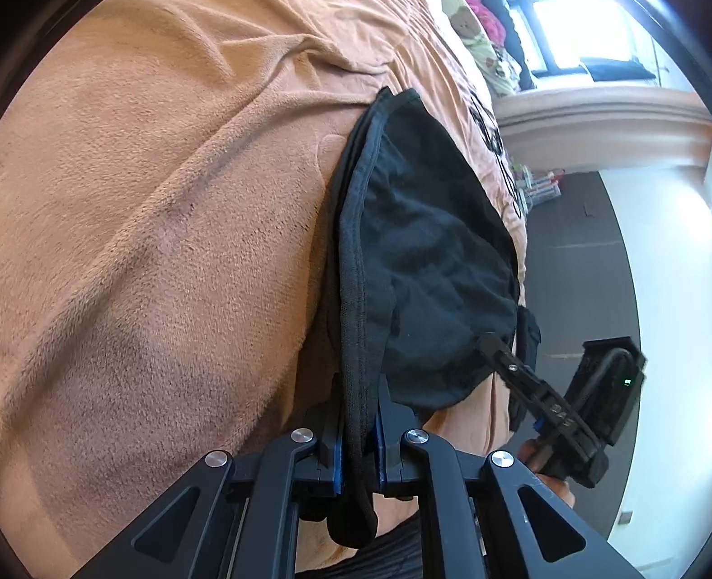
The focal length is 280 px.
lens-to-surface at x=279, y=327 distance: 11.2 cm
the surface at x=394, y=448 or the surface at x=370, y=95 farther away: the surface at x=370, y=95
which farther the surface at x=571, y=267 vs the surface at x=233, y=470: the surface at x=571, y=267
the surface at x=289, y=442 camera depth: 7.4 cm
the surface at x=117, y=292 z-depth: 6.1 cm
